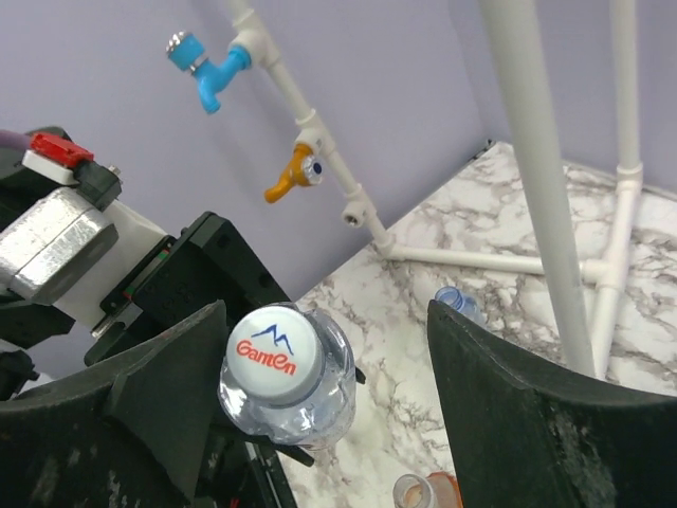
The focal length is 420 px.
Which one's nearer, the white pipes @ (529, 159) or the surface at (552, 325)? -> the white pipes @ (529, 159)
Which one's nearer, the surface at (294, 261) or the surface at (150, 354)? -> the surface at (150, 354)
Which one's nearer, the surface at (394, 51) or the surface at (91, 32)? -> the surface at (91, 32)
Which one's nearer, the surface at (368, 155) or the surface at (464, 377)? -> the surface at (464, 377)
